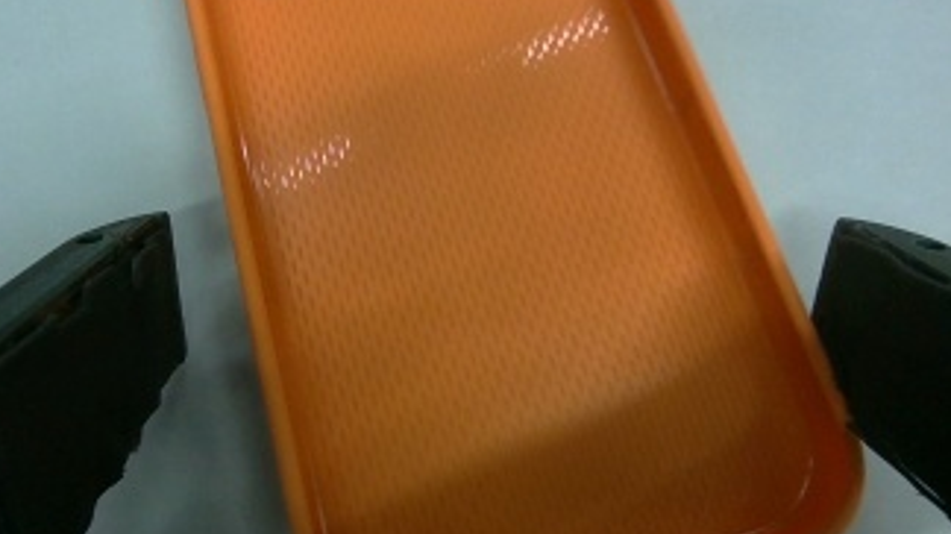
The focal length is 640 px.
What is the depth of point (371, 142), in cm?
10.6
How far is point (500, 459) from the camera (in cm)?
9.1
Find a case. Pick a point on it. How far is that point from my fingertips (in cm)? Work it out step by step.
Where the fingertips would meet: at (488, 260), depth ≈ 11.4 cm
Case: at (503, 230), depth ≈ 10.2 cm
Forward = object depth − fingertip depth = 10.2 − 11.4 = -1.2 cm
Right of the fingertips ≈ 0.1 cm
Down from the fingertips ≈ -0.5 cm
Straight-line distance = √(forward² + right² + down²) = √((-1.2)² + 0.1² + (-0.5)²) = 1.3 cm
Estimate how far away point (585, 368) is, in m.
0.10
